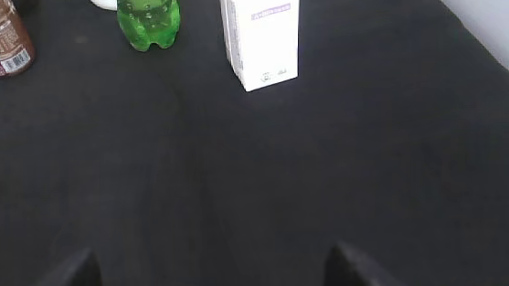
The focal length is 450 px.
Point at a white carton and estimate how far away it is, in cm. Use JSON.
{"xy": [259, 14], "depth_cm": 33.9}
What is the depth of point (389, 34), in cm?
40.7
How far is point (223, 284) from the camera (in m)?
0.28
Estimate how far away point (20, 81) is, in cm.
41.9
